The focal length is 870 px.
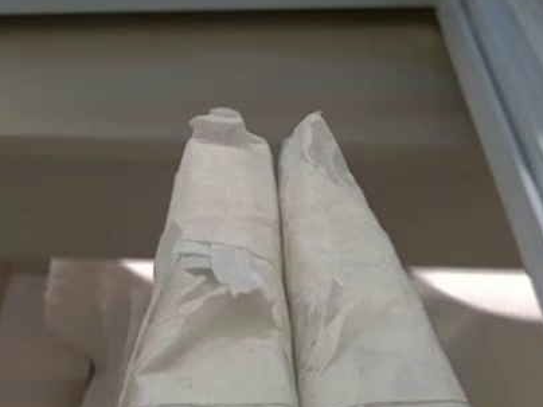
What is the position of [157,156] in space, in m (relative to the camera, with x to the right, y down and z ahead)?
(-0.061, -0.025, 0.461)

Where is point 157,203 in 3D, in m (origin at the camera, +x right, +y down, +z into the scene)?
(-0.065, 0.000, 0.488)

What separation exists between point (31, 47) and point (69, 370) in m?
0.508

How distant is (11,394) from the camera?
90.3cm

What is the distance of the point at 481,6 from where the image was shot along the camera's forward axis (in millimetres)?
456

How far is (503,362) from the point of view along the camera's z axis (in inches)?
29.02

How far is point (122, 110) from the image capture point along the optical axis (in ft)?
1.536

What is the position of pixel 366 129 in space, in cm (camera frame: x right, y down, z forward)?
(4.9, -3.9, 46.9)

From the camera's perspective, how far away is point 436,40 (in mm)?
533

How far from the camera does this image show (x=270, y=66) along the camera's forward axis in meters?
0.505

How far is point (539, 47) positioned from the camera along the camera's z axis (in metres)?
0.399

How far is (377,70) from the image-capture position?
1.664 feet

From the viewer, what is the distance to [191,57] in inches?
19.95
